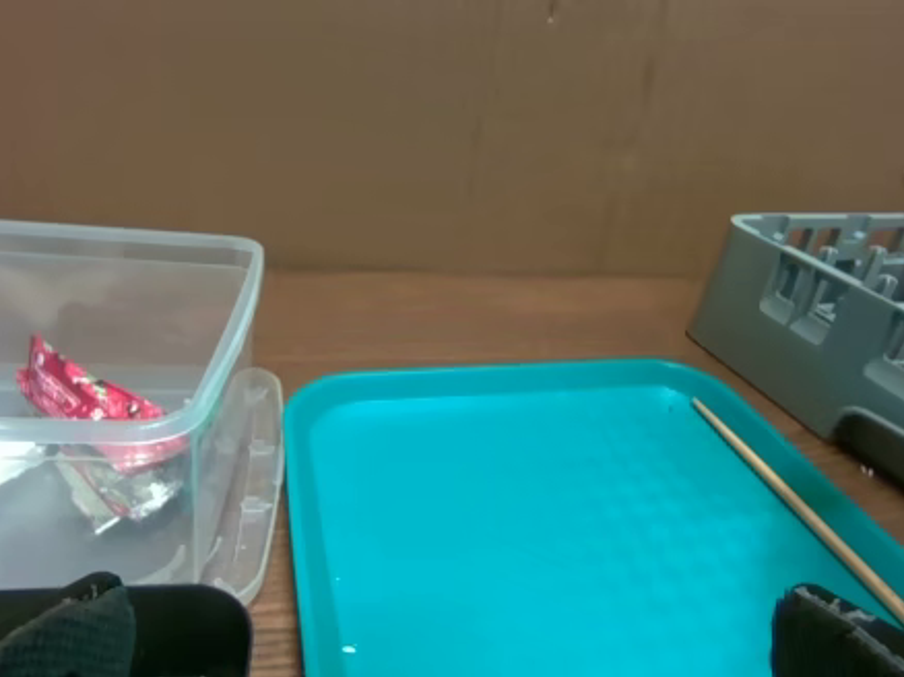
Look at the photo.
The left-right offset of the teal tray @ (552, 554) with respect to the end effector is 4.7cm to the right.
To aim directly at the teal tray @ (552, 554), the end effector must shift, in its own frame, down.
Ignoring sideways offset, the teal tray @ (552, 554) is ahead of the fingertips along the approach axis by 18.8cm.
